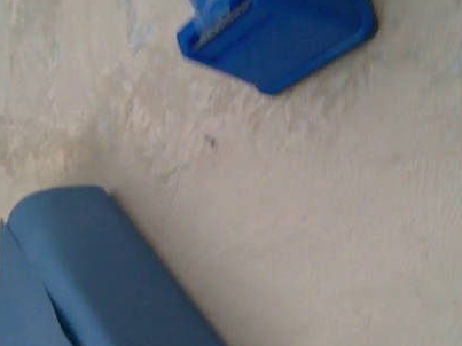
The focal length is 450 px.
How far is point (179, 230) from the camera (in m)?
0.29
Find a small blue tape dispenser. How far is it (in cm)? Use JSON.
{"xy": [279, 12], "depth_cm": 15.8}
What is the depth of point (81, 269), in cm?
26.9
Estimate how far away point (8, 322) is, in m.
0.33
